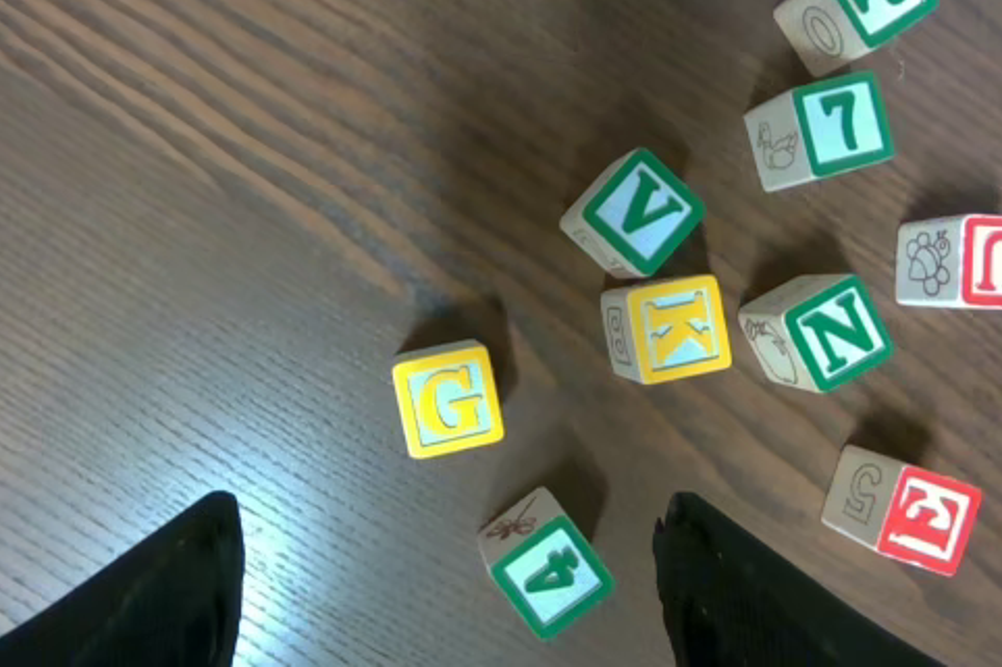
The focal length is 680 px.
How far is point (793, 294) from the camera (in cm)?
22.7
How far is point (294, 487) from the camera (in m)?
0.234
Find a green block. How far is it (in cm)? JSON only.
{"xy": [554, 580], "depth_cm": 20.9}
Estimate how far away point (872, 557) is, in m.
0.247
